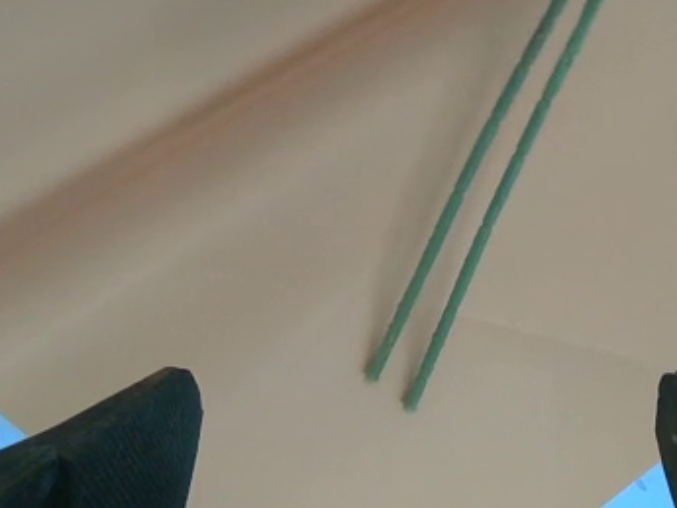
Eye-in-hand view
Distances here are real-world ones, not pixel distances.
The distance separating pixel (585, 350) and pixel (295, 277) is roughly 14.6 centimetres.
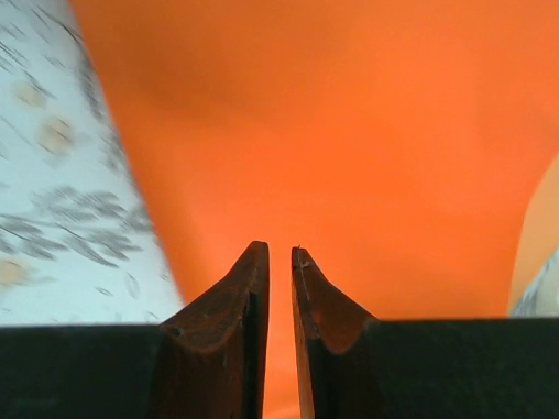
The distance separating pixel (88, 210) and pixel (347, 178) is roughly 13.9 centimetres.
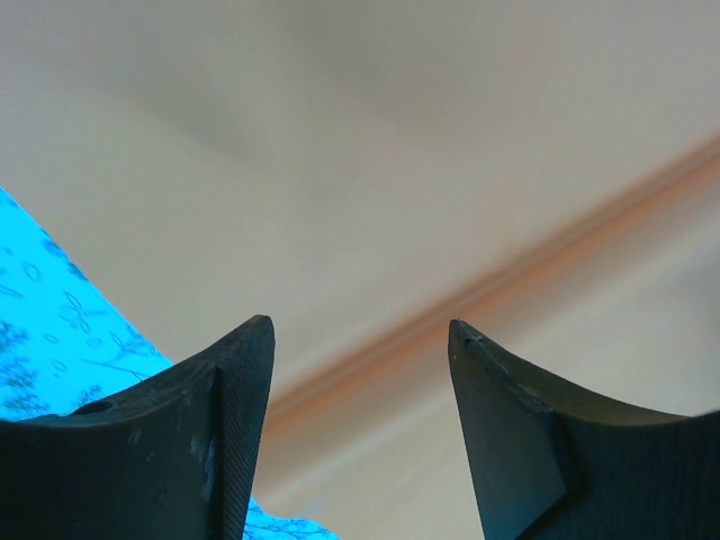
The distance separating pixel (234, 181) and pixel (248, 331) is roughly 9.1 centimetres.
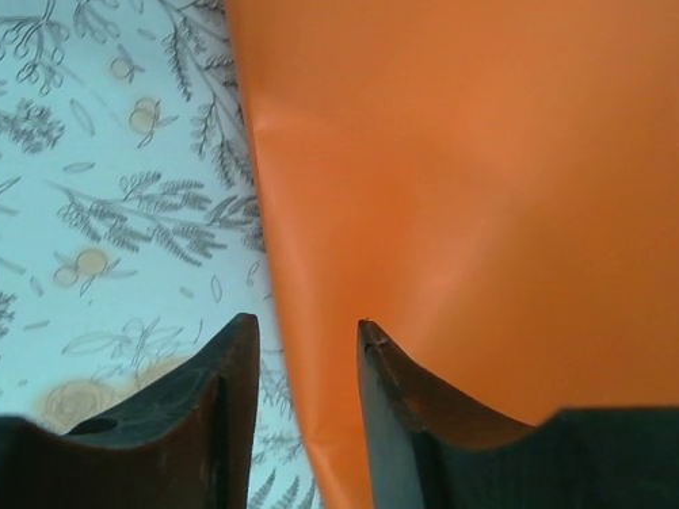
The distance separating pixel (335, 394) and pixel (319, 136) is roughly 14.3 centimetres.
